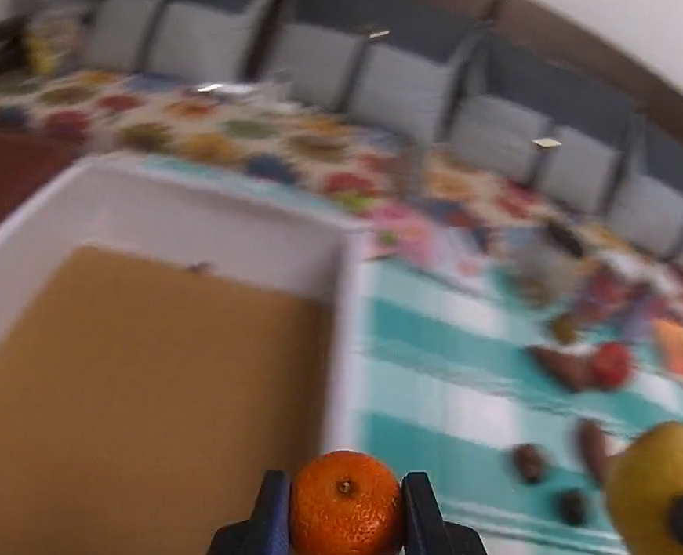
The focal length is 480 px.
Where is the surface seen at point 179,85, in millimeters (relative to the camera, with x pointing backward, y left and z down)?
(-1267, 455, -569)

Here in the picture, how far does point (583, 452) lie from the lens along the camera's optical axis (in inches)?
17.60

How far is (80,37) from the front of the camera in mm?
1193

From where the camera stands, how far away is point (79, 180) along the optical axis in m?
0.450

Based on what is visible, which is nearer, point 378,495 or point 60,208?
point 378,495

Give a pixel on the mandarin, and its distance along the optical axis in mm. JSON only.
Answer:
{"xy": [346, 515], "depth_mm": 100}

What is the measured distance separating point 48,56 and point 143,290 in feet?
3.740

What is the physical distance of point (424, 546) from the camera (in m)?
0.084

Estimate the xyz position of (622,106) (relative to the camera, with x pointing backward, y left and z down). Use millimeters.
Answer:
(-1311, -889, -592)

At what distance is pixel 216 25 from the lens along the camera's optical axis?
1.263 m

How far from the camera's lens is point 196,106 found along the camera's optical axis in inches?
45.57

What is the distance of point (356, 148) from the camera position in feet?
3.906

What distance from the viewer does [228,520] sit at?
298 millimetres

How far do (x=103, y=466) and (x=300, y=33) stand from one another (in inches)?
51.39

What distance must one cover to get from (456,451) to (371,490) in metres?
0.343

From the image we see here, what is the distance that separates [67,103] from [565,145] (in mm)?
1373

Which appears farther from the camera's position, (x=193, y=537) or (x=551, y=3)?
(x=551, y=3)
